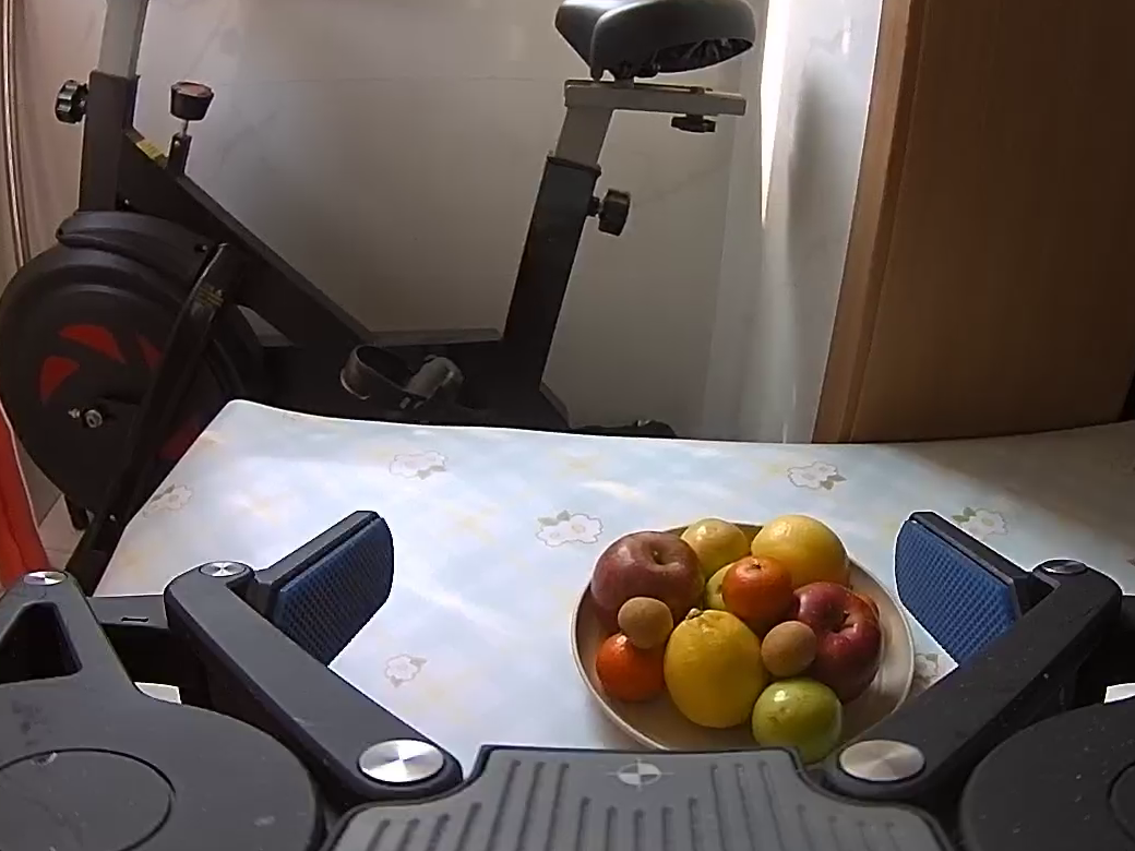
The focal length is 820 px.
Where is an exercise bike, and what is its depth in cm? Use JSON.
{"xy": [278, 285], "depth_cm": 91.8}
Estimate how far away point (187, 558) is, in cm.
47.2
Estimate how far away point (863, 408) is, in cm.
68.7
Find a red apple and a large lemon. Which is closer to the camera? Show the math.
Red apple: pixel (647, 570), depth ≈ 43.0 cm
Large lemon: pixel (713, 667), depth ≈ 37.4 cm
Comparison: 37.4 < 43.0
Answer: large lemon
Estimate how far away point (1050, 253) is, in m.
0.637
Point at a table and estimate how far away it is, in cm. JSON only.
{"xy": [482, 528], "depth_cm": 53.9}
